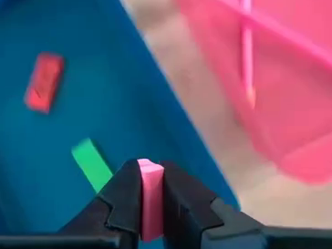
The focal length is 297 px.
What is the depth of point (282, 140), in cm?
23.9
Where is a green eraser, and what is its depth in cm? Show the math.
Location: (92, 165)
Opposite edges: (83, 170), (102, 158)
Apparent size = √((102 - 83)² + (170 - 158)²) = 22 px
Physical size ≈ 2.0 cm
Depth = focal length × physical size / apparent size = 297 × 2.0 / 22 = 27.0 cm
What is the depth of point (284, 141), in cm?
23.9
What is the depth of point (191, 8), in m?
0.255
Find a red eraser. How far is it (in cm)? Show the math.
Location: (43, 83)
Opposite edges: (35, 111), (53, 54)
Apparent size = √((53 - 35)² + (111 - 54)²) = 60 px
Physical size ≈ 5.2 cm
Depth = focal length × physical size / apparent size = 297 × 5.2 / 60 = 25.7 cm
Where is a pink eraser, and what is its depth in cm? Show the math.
Location: (149, 195)
Opposite edges: (150, 160), (154, 238)
Apparent size = √((154 - 150)² + (238 - 160)²) = 78 px
Physical size ≈ 2.5 cm
Depth = focal length × physical size / apparent size = 297 × 2.5 / 78 = 9.5 cm
